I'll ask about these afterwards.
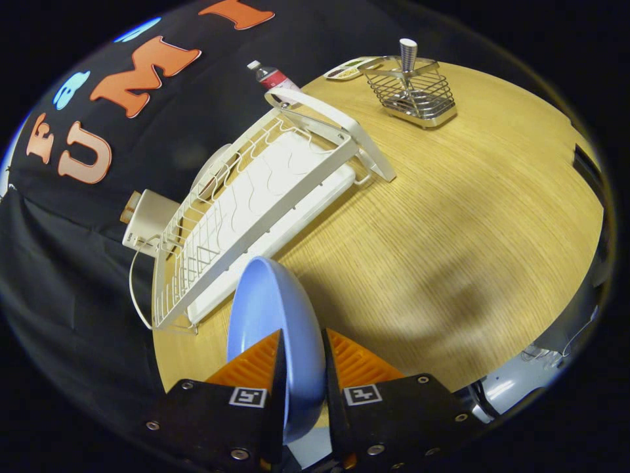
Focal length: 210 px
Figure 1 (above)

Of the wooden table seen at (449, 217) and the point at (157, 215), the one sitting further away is the point at (157, 215).
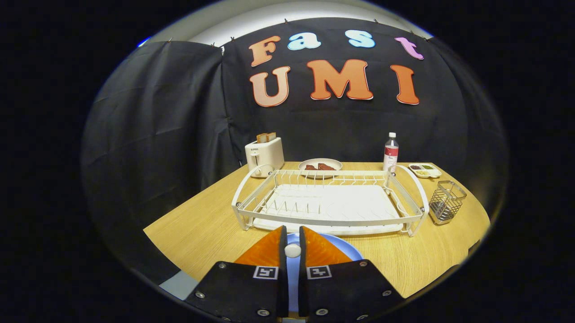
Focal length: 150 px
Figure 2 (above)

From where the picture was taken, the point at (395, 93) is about 567 mm away.
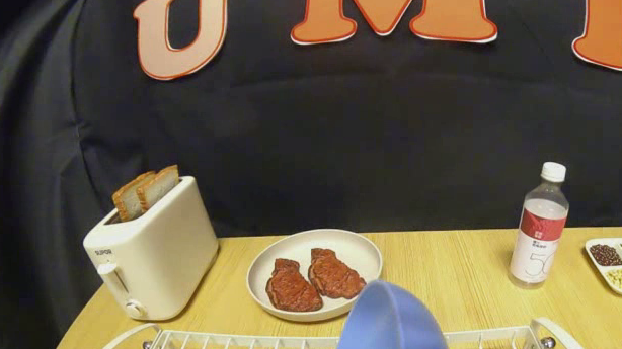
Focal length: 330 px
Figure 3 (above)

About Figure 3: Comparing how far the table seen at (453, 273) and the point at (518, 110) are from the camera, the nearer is the table seen at (453, 273).
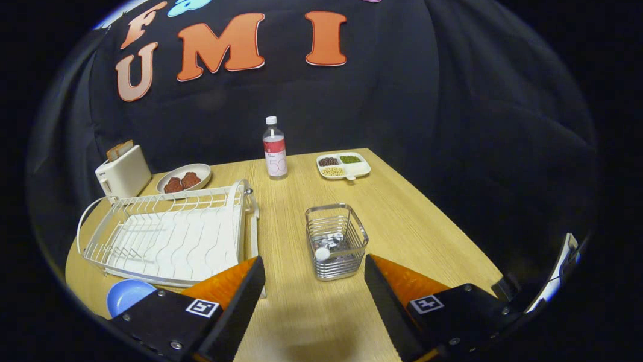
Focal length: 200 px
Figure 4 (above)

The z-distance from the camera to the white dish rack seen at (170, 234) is 329 mm.
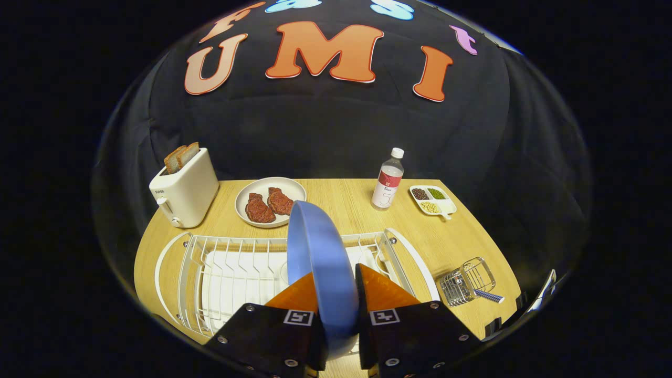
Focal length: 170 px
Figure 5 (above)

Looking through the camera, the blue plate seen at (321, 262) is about 94 mm away.
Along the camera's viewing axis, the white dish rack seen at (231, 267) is 266 mm out.
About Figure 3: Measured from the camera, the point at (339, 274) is 444 mm away.
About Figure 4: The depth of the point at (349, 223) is 308 mm.
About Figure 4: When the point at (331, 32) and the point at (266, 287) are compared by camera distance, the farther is the point at (331, 32).
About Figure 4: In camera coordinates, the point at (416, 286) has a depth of 87 mm.
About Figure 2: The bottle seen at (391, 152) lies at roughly 497 mm from the camera.
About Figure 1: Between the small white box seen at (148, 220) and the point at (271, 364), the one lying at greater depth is the small white box seen at (148, 220).
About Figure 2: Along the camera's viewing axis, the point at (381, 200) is 358 mm out.
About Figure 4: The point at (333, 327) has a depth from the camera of 185 mm.
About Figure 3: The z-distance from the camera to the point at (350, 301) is 365 mm.
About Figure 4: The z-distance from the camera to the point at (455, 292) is 66 mm.
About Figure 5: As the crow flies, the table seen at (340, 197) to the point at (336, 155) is 208 mm.
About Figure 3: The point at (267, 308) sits 384 mm from the camera.
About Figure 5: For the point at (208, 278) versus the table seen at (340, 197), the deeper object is the table seen at (340, 197).
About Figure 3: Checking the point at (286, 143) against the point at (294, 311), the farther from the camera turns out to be the point at (286, 143).
